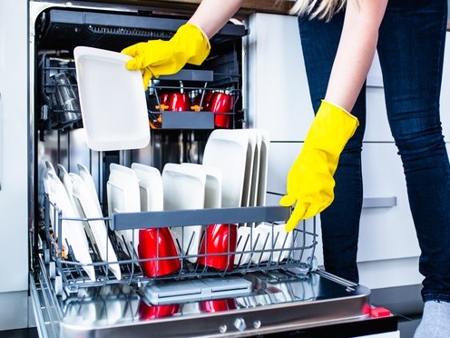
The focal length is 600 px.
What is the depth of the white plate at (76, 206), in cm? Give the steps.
Edge pixels: (58, 164), (91, 242)
True span ≈ 16.1 cm
Span in the image = sqrt((91 - 58)^2 + (242 - 164)^2) = 85 px
Depth = focal length * true span / span in the image = 600 * 16.1 / 85 = 113.6 cm
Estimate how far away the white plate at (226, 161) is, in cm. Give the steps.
Edge pixels: (231, 129), (222, 207)
True span ≈ 16.3 cm
Span in the image = sqrt((231 - 222)^2 + (207 - 129)^2) = 79 px
Depth = focal length * true span / span in the image = 600 * 16.3 / 79 = 123.8 cm
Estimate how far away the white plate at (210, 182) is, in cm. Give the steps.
Edge pixels: (196, 163), (219, 207)
True span ≈ 9.4 cm
Span in the image = sqrt((219 - 196)^2 + (207 - 163)^2) = 50 px
Depth = focal length * true span / span in the image = 600 * 9.4 / 50 = 112.8 cm
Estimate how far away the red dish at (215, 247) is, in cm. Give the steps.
Edge pixels: (217, 224), (217, 270)
True span ≈ 7.8 cm
Span in the image = 270 - 224 = 46 px
Depth = focal length * true span / span in the image = 600 * 7.8 / 46 = 101.7 cm
